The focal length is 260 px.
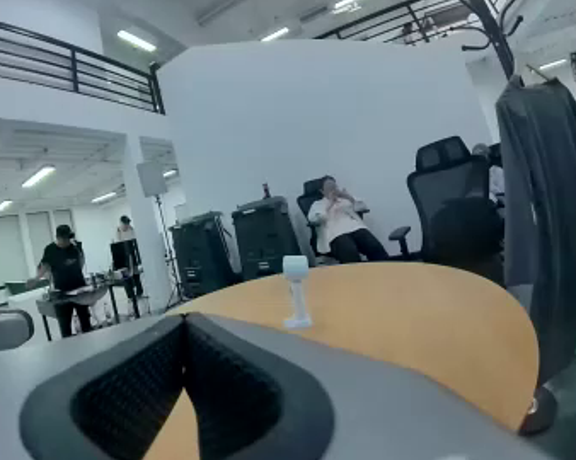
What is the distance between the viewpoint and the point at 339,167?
9.197 feet

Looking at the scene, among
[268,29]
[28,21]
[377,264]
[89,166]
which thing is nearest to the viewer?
[377,264]

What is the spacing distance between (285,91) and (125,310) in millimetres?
3197

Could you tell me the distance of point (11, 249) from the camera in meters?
3.77

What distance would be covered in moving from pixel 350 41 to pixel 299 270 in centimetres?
295.5

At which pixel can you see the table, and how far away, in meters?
(413,334), 0.521 meters

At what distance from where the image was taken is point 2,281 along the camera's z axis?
139.39 inches

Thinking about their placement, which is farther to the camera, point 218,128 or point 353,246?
point 218,128

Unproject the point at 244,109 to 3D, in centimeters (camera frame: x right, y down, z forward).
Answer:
(-45.3, -143.0, 286.6)

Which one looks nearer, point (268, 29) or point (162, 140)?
point (162, 140)

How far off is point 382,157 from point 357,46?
1.23 m

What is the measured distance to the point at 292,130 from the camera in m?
2.81

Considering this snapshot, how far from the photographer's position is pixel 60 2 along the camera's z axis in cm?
159.2

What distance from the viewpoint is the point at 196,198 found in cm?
322.2

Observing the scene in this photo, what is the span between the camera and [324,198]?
2665 mm

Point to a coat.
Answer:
[542, 205]

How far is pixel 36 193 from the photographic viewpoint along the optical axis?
11.138 feet

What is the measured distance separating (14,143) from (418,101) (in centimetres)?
456.9

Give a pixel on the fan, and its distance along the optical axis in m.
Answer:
(295, 290), 0.634 m

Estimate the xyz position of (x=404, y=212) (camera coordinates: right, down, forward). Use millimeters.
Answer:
(1214, -161, 2782)
